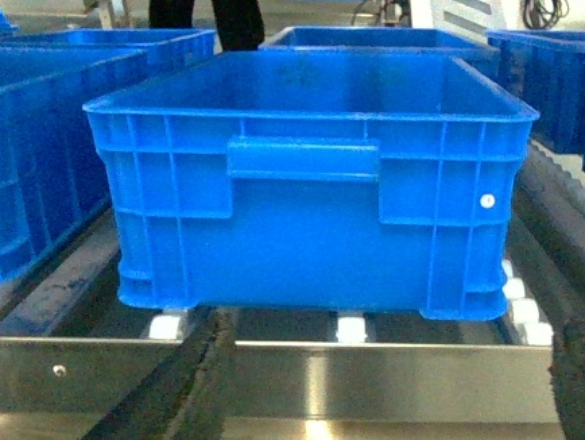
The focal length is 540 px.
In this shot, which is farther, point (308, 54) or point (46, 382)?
point (308, 54)

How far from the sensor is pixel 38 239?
0.516 meters

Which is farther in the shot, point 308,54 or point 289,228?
point 308,54

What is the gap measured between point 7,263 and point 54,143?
0.123 m

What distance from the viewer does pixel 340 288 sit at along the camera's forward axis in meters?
0.424

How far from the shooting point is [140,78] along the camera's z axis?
76.6 centimetres

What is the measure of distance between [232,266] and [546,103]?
61.4 centimetres

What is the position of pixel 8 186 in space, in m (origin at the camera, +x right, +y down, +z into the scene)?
(-0.241, -0.029, 0.483)

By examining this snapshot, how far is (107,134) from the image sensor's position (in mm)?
395

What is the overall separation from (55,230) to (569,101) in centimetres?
68.9

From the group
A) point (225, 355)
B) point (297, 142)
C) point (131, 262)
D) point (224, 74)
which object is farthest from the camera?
point (224, 74)

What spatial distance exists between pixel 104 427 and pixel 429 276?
0.355m

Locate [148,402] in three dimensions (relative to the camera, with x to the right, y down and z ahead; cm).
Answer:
(-2.0, 2.5, 7.7)

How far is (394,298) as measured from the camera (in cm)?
42.3

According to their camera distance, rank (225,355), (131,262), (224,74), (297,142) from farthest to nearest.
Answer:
(224,74) > (131,262) > (297,142) > (225,355)

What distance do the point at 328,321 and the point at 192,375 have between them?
36.8cm

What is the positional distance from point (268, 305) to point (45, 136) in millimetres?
269

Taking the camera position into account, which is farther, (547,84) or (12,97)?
(547,84)

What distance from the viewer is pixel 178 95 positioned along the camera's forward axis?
54.4cm

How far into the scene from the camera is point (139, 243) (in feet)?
1.408

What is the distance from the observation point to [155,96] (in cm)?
48.6

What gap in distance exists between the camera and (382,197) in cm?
38.5

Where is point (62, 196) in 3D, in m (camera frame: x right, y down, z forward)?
(-0.225, -0.024, 0.553)
